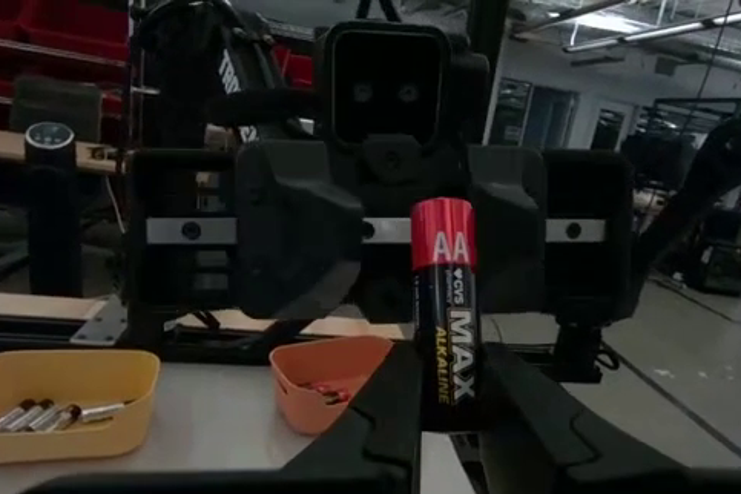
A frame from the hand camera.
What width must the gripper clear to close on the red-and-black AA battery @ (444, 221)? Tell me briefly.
About 13 mm.

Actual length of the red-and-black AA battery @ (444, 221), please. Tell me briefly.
52 mm or so.

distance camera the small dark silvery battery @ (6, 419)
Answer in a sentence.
It's 451 mm away.

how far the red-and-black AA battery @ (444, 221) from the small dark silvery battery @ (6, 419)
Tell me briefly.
Just about 521 mm.

